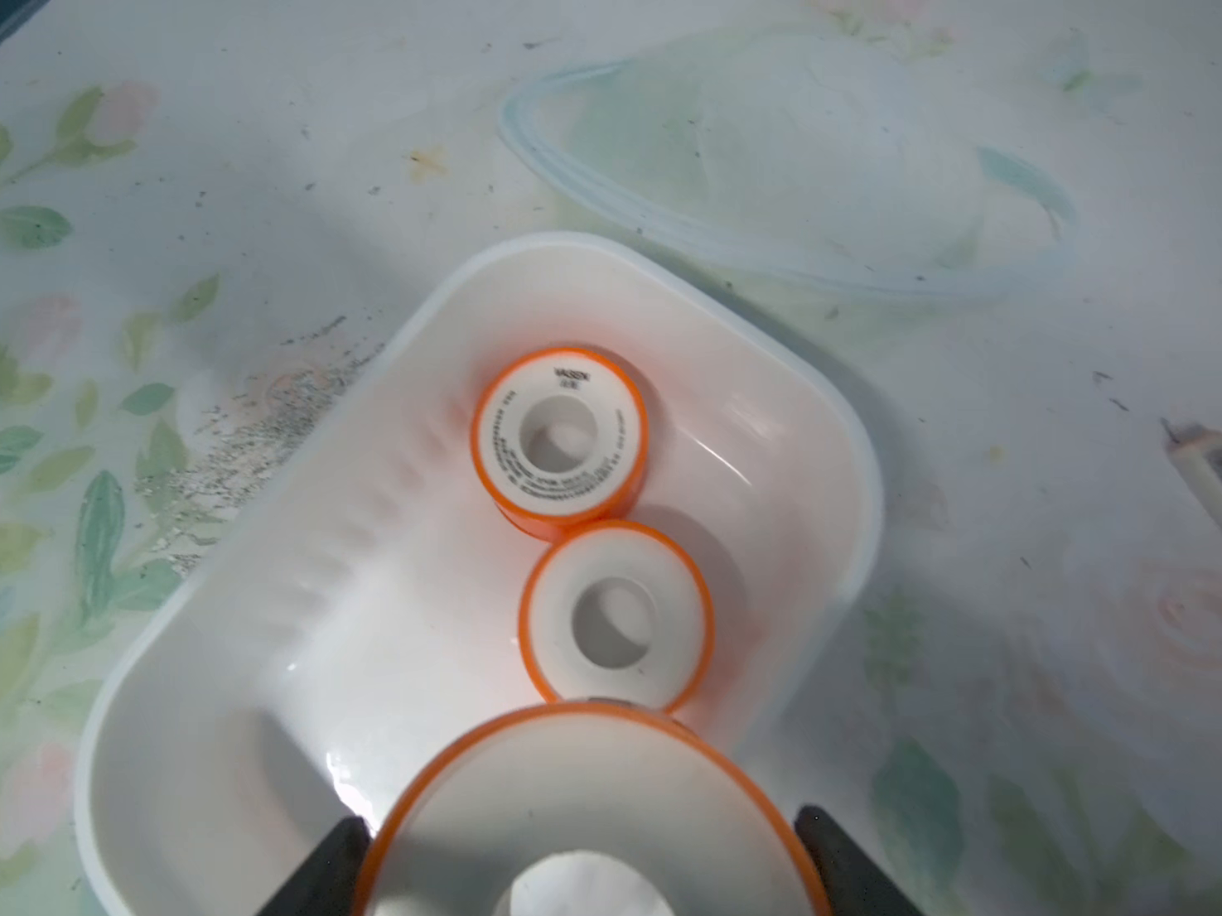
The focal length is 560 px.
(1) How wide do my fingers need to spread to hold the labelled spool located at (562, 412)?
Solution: Roughly 7.0 centimetres.
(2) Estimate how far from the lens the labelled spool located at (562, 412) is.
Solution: It's roughly 23.0 centimetres from the lens.
